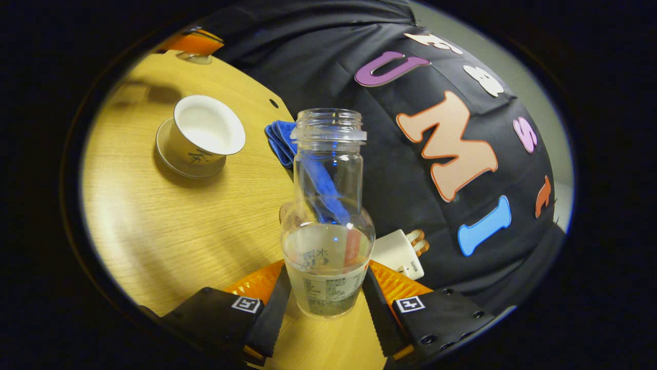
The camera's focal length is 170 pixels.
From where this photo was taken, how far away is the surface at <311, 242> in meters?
0.086

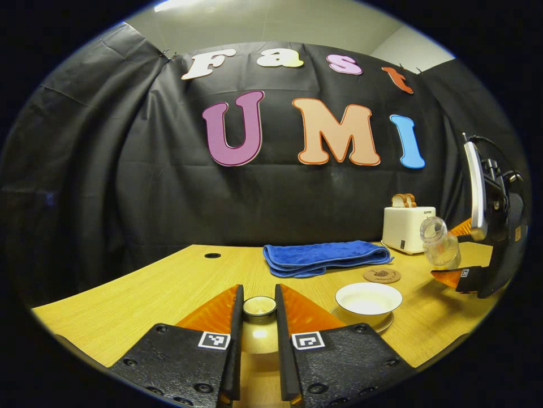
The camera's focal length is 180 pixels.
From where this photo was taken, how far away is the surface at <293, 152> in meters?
0.632

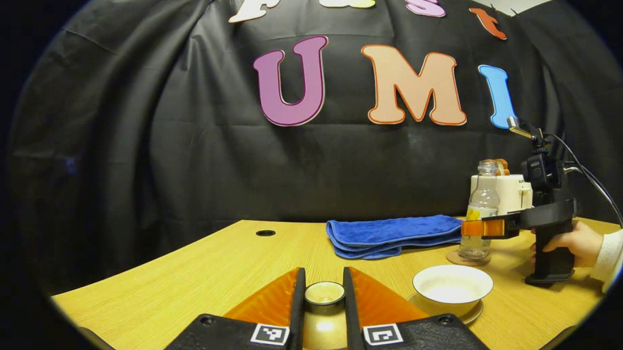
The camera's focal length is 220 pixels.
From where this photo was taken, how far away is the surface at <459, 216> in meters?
0.584

